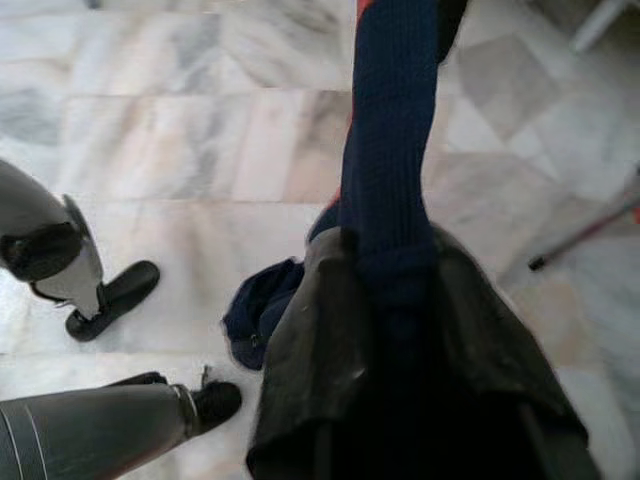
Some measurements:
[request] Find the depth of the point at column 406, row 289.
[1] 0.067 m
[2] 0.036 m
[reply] 1
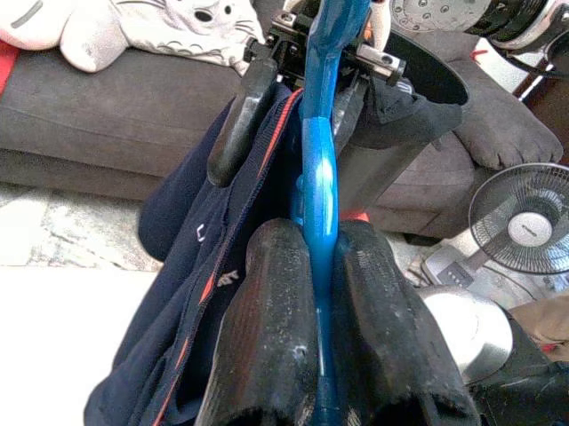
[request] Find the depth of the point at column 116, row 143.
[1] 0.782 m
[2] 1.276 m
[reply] 1
